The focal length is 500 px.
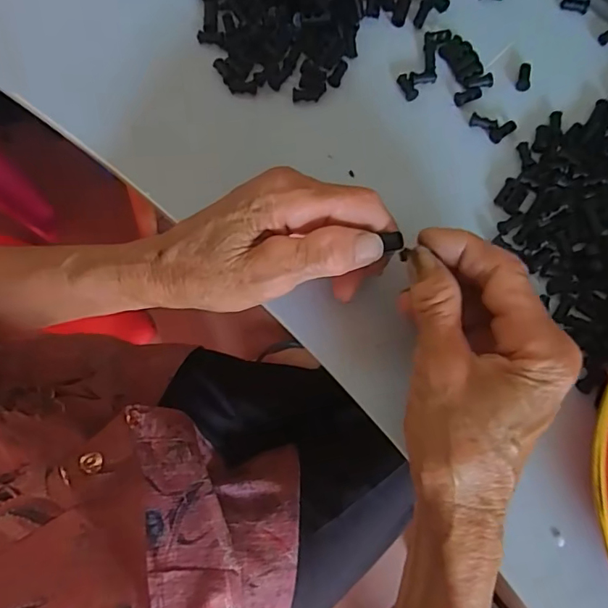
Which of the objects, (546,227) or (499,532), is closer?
(499,532)

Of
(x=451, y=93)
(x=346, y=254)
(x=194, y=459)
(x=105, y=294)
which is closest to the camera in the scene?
(x=346, y=254)

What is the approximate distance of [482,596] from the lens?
190 millimetres

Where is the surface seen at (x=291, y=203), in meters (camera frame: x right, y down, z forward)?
(-0.005, -0.045, 0.225)

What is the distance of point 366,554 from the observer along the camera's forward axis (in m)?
0.432

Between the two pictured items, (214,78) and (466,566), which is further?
(214,78)

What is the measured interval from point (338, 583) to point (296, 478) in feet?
0.344

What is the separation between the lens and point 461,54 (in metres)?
0.306

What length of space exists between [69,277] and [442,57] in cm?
25.4

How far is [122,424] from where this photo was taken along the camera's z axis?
0.340m

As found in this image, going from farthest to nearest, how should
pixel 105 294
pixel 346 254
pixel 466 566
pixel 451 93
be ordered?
pixel 451 93 > pixel 105 294 > pixel 346 254 > pixel 466 566

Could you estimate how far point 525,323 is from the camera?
0.202m

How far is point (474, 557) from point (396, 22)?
30.2cm

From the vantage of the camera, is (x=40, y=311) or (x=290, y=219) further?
(x=40, y=311)

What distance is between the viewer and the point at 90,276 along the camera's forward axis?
10.06 inches

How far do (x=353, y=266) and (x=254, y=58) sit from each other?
16.0 centimetres

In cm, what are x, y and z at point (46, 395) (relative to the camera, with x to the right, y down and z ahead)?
(-18.0, 6.4, 35.6)

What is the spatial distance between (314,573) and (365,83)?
1.242 ft

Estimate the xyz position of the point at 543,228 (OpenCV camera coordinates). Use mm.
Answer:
(136, -43, 279)

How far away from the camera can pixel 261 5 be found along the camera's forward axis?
0.313 meters

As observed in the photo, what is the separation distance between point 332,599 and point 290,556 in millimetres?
86

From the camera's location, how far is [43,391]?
1.170 ft

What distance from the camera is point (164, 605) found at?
0.343 meters
